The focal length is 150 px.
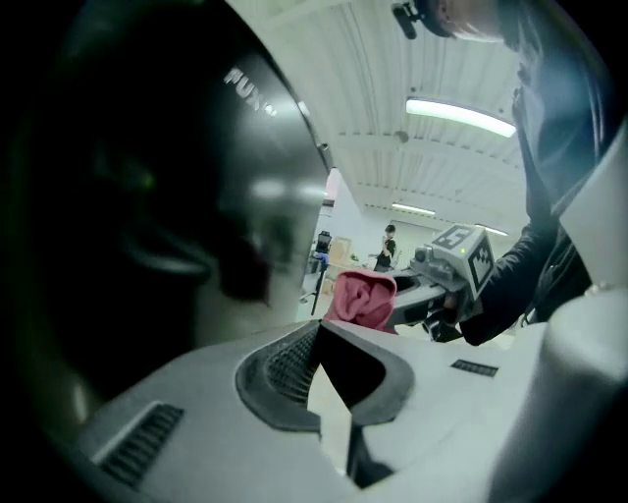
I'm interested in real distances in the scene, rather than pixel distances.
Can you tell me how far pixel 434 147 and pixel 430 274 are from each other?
2.690 meters

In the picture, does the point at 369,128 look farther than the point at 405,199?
No

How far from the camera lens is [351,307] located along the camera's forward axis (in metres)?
0.150

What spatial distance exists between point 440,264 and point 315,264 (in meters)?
1.761

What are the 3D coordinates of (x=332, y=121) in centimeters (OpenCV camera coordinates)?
(23.3, -195.9, 185.1)

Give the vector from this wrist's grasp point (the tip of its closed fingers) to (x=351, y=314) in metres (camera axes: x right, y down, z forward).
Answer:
(0.029, 0.017, 0.038)

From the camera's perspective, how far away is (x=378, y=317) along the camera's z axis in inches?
5.46

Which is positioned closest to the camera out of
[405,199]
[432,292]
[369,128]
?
[432,292]

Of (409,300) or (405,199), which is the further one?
(405,199)

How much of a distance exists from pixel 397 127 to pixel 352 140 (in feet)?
2.542

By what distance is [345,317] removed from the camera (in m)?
0.150

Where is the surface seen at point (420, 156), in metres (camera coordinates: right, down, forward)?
(1.870, -1.670, 2.098)

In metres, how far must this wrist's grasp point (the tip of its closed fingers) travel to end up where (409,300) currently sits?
0.095

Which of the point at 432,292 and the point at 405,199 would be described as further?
the point at 405,199

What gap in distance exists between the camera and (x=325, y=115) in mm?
1668

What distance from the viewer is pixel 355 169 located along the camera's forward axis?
328.2cm

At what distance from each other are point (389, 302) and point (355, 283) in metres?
0.040

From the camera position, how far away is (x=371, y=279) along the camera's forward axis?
15.2cm

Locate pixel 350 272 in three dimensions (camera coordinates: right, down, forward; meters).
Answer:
(0.038, 0.027, 0.163)

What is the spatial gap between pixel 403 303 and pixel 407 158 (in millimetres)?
3223

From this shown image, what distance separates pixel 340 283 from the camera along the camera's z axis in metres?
0.164

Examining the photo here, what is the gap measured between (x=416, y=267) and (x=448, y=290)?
2.39 inches

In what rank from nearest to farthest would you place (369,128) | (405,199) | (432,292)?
(432,292)
(369,128)
(405,199)

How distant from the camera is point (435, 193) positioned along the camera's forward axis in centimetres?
305.8

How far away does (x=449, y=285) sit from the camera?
0.127 meters
